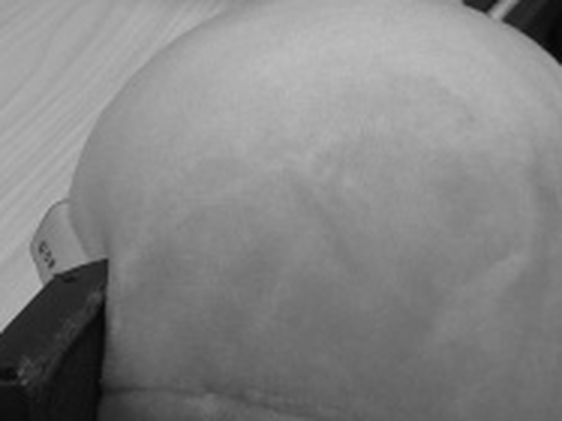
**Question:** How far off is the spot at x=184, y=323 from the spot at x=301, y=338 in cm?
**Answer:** 1.3 cm

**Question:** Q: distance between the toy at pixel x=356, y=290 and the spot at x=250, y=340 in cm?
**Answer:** 1.2 cm

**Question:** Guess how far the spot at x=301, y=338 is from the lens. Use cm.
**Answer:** 6.8 cm

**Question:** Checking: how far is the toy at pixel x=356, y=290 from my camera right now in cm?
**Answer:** 6.9 cm

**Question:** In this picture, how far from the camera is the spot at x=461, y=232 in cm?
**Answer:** 7.2 cm

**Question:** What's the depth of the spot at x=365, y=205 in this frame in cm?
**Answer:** 7.2 cm

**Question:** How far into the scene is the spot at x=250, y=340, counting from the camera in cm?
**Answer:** 6.8 cm

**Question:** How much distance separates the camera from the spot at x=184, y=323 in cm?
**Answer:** 7.1 cm

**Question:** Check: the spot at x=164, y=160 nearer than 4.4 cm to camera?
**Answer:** no

